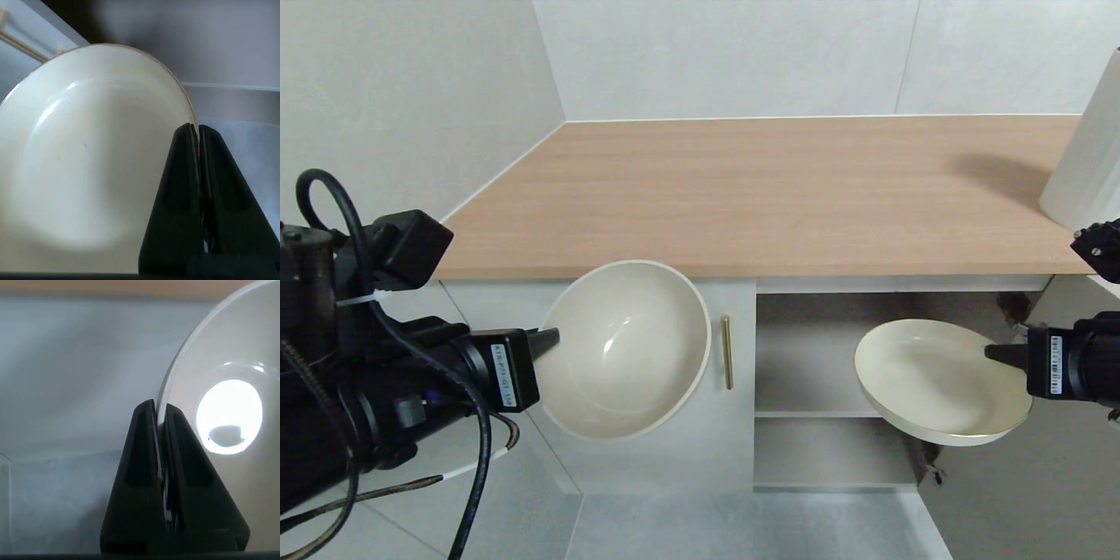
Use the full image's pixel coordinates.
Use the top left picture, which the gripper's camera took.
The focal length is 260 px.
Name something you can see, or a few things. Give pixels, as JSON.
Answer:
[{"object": "plate", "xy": [78, 171]}]

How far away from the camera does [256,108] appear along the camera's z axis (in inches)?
27.63

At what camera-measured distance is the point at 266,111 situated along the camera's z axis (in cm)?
68.9

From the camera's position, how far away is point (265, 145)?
76.1 centimetres

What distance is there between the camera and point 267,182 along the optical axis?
74.6 cm

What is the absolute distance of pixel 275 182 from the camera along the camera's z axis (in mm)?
736

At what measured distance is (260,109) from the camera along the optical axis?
27.45 inches

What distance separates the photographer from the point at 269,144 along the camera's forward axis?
756 mm

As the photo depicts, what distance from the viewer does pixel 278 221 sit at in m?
0.716
